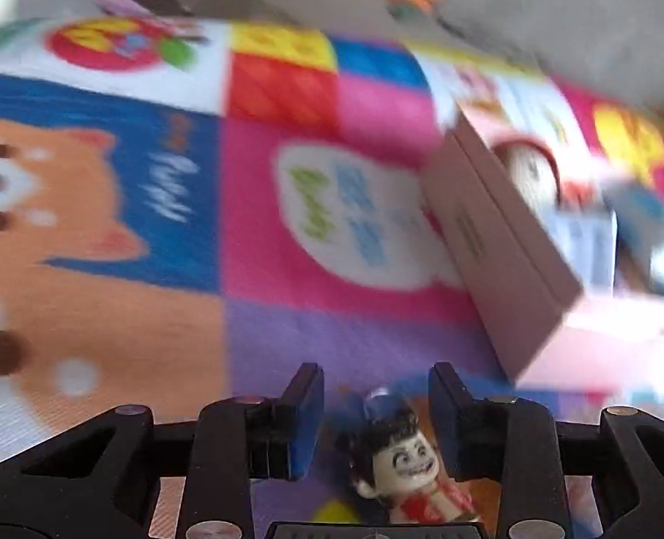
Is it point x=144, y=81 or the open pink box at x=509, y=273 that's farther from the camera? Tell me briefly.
Probably point x=144, y=81.
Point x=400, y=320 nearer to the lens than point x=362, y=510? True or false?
false
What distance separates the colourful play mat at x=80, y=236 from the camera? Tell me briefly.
24.3 cm or so.
